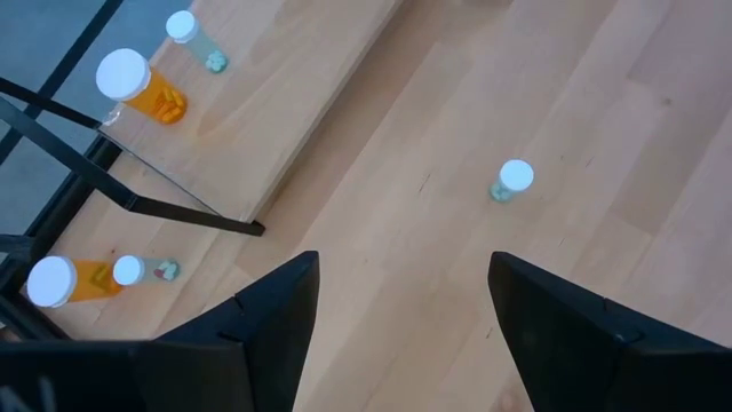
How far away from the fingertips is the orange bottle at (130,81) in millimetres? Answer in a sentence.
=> The straight-line distance between the gripper tips and the orange bottle at (130,81) is 318 millimetres.
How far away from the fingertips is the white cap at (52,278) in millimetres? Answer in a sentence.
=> The straight-line distance between the gripper tips and the white cap at (52,278) is 376 millimetres.
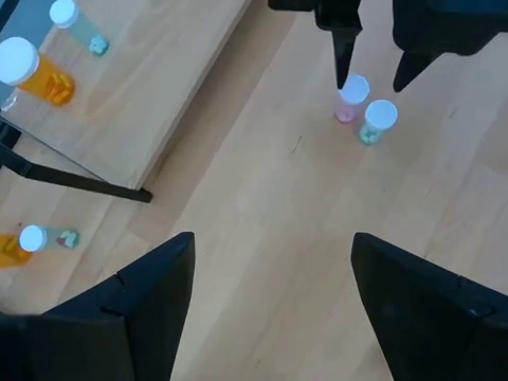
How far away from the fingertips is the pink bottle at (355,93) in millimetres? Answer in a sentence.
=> The straight-line distance between the gripper tips and the pink bottle at (355,93) is 242 millimetres.
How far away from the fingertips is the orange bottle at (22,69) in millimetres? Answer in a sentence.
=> The straight-line distance between the gripper tips and the orange bottle at (22,69) is 325 millimetres.
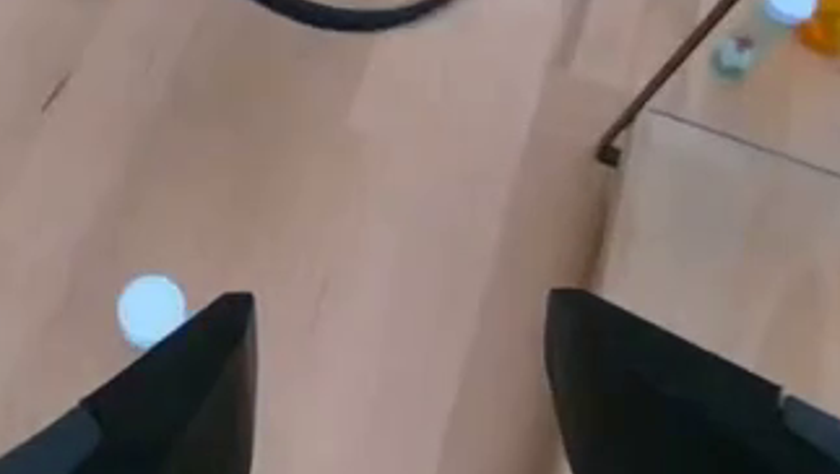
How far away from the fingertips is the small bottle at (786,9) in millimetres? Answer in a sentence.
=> The straight-line distance between the gripper tips and the small bottle at (786,9) is 410 millimetres.
